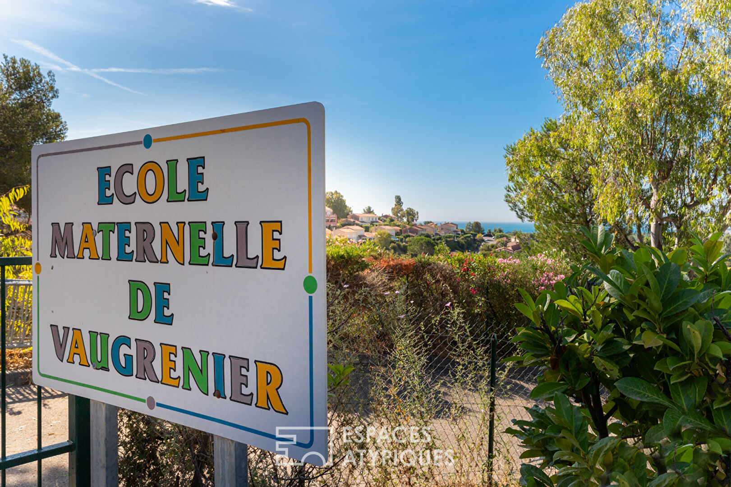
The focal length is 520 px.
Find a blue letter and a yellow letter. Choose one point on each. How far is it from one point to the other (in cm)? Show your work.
Blue letter: at (220, 246), depth ≈ 135.1 cm
Yellow letter: at (269, 387), depth ≈ 128.5 cm
Difference across the image ≈ 37.6 cm
Depth difference = 135.1 - 128.5 = 6.6 cm
Straight-line distance = √(difference across the image² + depth difference²) = √(37.6² + 6.6²) = 38.2 cm
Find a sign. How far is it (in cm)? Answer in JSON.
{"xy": [189, 275], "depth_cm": 141.7}
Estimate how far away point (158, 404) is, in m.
1.493
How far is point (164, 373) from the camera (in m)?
1.473
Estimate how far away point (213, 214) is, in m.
1.369
